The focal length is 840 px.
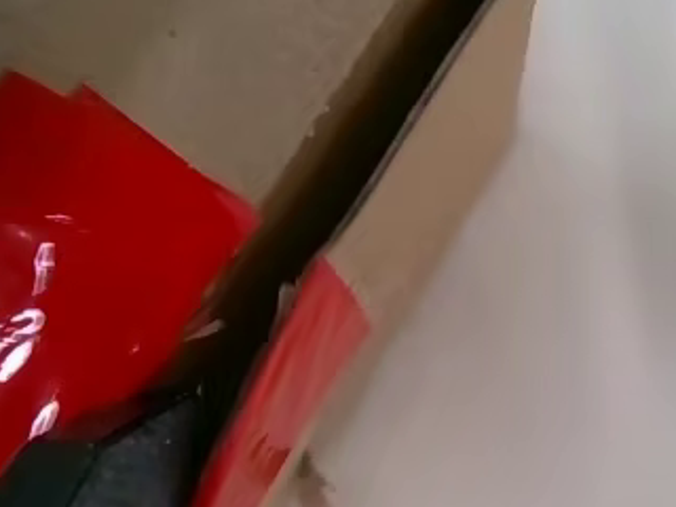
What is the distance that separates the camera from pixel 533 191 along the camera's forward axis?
15.7 centimetres

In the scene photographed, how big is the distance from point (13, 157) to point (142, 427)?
4.9cm

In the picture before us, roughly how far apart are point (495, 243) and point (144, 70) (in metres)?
0.070

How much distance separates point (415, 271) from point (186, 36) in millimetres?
52

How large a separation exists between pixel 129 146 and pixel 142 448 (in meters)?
0.045

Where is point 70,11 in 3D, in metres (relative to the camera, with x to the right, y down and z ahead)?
(-0.036, -0.033, 0.124)

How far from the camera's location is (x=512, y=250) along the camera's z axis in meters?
0.154

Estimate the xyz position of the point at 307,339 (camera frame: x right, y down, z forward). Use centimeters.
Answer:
(-0.4, 1.1, 10.9)

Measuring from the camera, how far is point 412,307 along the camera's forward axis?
0.156m

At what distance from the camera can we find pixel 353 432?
0.150 meters

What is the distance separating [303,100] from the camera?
110 mm

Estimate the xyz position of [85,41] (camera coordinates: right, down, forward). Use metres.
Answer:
(-0.034, -0.028, 0.122)

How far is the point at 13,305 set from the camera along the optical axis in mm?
108

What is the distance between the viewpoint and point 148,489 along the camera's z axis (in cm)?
8.3

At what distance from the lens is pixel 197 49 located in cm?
11.8

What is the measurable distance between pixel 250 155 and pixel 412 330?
0.189ft

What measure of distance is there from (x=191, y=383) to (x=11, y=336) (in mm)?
22

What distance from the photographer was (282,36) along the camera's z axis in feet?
0.375
